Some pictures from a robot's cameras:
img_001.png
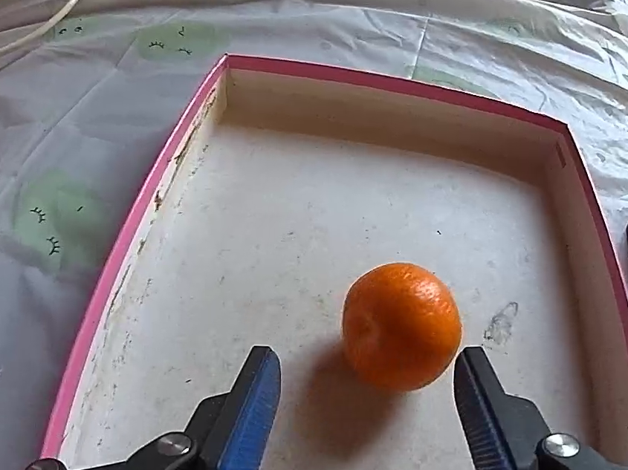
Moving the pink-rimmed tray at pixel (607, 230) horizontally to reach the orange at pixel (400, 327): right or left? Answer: Left
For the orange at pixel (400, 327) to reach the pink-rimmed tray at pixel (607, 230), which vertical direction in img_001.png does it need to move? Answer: Up
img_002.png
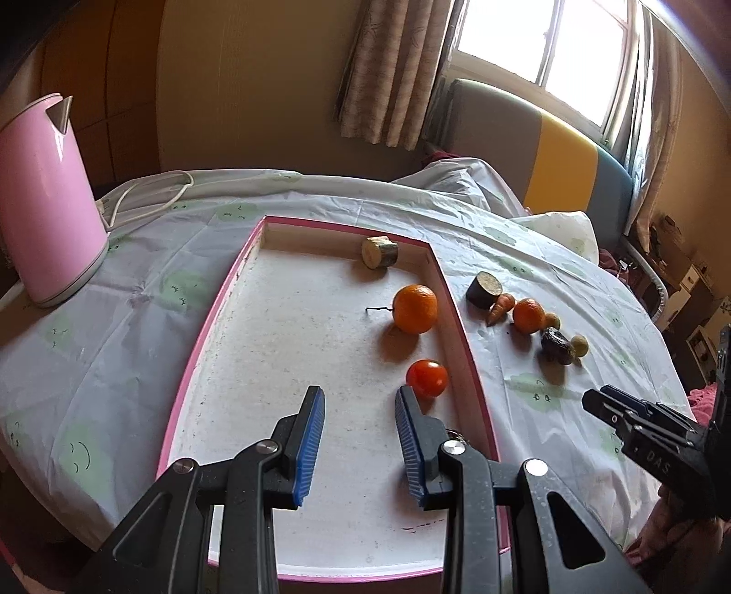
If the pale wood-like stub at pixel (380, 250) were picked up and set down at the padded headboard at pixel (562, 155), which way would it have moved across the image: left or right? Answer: Right
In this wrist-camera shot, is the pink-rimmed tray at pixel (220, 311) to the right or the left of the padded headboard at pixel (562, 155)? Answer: Left
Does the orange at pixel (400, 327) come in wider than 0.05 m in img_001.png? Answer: No
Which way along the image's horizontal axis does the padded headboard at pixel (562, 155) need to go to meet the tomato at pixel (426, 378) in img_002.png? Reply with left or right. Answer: Left
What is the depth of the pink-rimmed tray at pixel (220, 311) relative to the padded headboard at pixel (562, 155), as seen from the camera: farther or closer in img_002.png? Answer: Closer
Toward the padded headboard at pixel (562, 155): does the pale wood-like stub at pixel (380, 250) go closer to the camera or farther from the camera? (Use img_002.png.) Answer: Farther
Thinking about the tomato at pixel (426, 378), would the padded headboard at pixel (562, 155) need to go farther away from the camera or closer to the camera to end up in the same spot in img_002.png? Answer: Closer
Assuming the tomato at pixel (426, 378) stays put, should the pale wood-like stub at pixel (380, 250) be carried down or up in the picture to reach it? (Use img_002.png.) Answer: Down
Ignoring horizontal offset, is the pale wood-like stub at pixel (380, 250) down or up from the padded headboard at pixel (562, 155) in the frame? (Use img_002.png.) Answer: Down
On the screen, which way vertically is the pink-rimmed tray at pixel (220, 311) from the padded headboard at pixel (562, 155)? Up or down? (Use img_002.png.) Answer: Down
